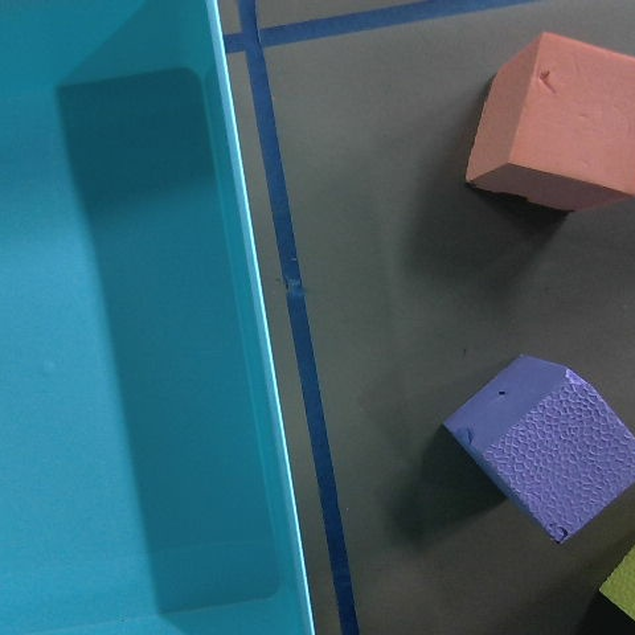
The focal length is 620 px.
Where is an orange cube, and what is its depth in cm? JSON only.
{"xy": [570, 113], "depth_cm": 28.0}
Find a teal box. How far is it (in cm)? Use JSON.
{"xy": [53, 457], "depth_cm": 34.6}
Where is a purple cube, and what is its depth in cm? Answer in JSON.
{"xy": [539, 429], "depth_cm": 29.2}
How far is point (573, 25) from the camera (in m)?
0.33
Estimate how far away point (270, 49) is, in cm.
33.3
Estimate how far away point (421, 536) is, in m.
0.35
